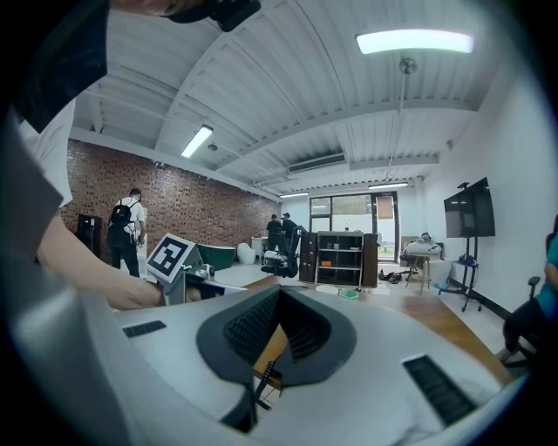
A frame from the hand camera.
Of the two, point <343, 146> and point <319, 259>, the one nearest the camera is point <319, 259>.
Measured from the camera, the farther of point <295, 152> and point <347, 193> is point <347, 193>.
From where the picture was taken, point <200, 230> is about 10.6 feet away.
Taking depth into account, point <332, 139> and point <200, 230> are 12.6 feet apart.
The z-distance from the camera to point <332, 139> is 7.7 feet.
